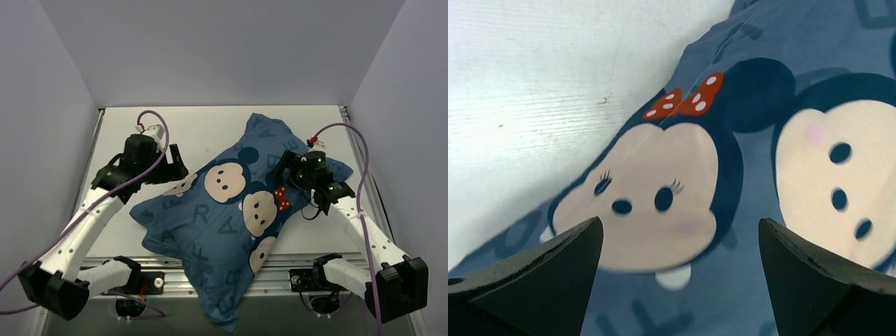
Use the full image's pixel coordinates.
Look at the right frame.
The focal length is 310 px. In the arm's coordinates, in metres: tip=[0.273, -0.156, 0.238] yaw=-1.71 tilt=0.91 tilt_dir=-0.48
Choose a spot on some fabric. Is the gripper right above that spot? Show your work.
Fabric: at (702, 323)
Where the gripper would land: (641, 205)
Gap right in the image ≈ 0.033 m
Gap up in the image ≈ -0.079 m
Image right, in the arm's axes = (cos(yaw), sin(yaw)) = (cos(-1.71), sin(-1.71)) = (-0.139, -0.990)
Image up, in the arm's axes = (-sin(yaw), cos(yaw)) = (0.990, -0.139)
Move = gap right * image right + gap up * image up = 0.033 * (-0.139, -0.990) + (-0.079) * (0.990, -0.139) = (-0.083, -0.022) m
Target = tip + move = (0.273, -0.156) + (-0.083, -0.022) = (0.190, -0.178) m
Distance to move = sqrt((-0.083)^2 + (-0.022)^2) = 0.086 m
Lined up (within 0.02 m)? 0.086 >= 0.02, so no
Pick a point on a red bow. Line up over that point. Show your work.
Red bow: at (697, 103)
Where the gripper would land: (641, 205)
Gap right in the image ≈ 0.053 m
Gap up in the image ≈ 0.083 m
Image right, in the arm's axes = (cos(yaw), sin(yaw)) = (cos(-1.71), sin(-1.71)) = (-0.139, -0.990)
Image up, in the arm's axes = (-sin(yaw), cos(yaw)) = (0.990, -0.139)
Move = gap right * image right + gap up * image up = 0.053 * (-0.139, -0.990) + 0.083 * (0.990, -0.139) = (0.075, -0.064) m
Target = tip + move = (0.273, -0.156) + (0.075, -0.064) = (0.348, -0.220) m
Distance to move = sqrt(0.075^2 + (-0.064)^2) = 0.099 m
Lined up before moving (within 0.02 m)? 0.099 >= 0.02, so no
